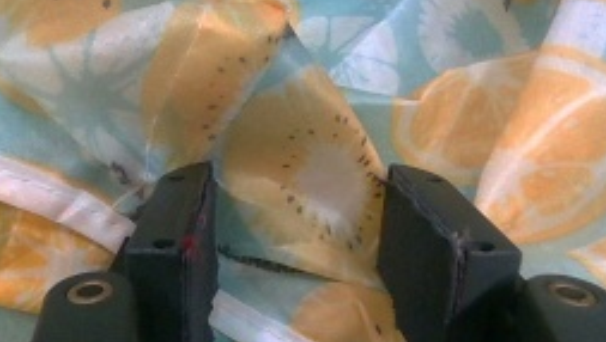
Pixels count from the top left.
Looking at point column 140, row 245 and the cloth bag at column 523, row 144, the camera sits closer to point column 140, row 245.
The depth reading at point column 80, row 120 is 7.7 cm.
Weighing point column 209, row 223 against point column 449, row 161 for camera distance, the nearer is point column 209, row 223.
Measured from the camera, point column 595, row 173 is 9.9 cm away.
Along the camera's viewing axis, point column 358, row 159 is 9.5 cm out.
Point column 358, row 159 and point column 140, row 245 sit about 4.3 cm from each other.
